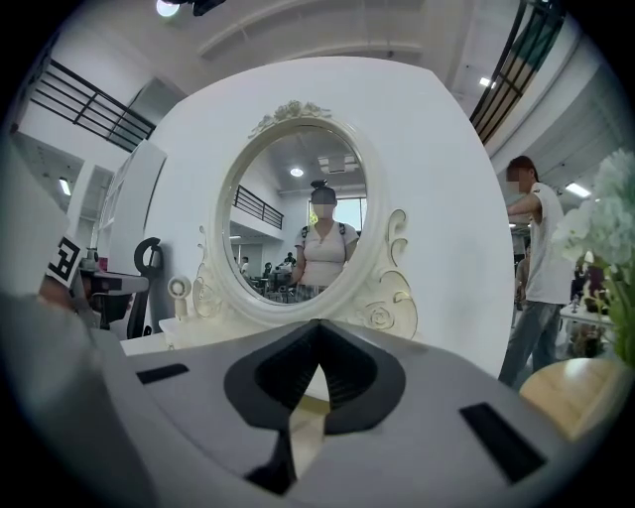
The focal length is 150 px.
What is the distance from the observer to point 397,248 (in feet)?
0.958

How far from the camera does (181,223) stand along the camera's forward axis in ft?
1.665

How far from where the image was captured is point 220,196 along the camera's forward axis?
0.436 metres

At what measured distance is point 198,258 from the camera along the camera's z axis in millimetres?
437

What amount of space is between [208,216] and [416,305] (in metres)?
0.651

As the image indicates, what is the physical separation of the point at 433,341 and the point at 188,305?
2.377 feet

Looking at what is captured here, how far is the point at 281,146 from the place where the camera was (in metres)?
0.457

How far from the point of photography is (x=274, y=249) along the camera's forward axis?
0.423 meters

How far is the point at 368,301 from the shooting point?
0.963 feet

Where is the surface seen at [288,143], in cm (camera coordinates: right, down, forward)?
(-10.7, -37.0, 45.0)

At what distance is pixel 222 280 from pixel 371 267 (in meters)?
0.403

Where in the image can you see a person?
[536, 267]

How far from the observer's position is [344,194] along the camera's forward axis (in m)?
0.384

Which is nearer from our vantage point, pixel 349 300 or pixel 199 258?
pixel 349 300

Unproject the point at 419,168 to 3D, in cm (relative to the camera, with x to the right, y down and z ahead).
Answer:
(26.0, -21.4, 32.0)

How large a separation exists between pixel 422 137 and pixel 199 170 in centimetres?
86.0

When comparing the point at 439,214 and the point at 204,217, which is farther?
the point at 204,217

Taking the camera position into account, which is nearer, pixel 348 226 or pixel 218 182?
pixel 348 226
